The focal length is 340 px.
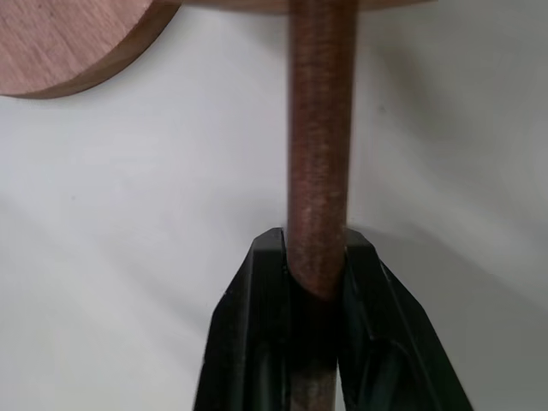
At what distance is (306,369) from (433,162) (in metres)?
0.064

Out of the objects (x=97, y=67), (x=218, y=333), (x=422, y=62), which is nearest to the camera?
(x=218, y=333)

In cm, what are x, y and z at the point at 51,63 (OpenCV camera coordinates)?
(-6.7, -4.4, 10.3)

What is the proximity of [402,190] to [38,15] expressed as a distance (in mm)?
120

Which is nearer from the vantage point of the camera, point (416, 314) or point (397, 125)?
point (416, 314)

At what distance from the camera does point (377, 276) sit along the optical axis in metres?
0.067

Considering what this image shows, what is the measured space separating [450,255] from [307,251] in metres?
0.055

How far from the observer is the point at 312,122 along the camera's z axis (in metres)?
0.062

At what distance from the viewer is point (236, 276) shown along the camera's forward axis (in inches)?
2.70

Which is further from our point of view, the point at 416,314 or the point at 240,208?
the point at 240,208

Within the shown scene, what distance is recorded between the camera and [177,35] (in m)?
0.104

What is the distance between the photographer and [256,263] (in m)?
0.071

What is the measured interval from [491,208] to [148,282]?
0.375ft

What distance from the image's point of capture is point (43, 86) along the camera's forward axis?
10.6 centimetres

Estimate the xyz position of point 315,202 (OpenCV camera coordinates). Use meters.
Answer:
(0.009, -0.001, 0.066)

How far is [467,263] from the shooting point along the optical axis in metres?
0.098

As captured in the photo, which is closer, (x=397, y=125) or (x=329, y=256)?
(x=329, y=256)

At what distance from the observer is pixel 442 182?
9.5 cm

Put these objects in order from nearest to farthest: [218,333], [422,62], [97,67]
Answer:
[218,333] → [422,62] → [97,67]

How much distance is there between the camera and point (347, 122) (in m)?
0.063

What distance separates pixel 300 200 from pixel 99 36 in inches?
3.20

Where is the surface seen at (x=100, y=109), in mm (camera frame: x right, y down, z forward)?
(-58, -33, 115)
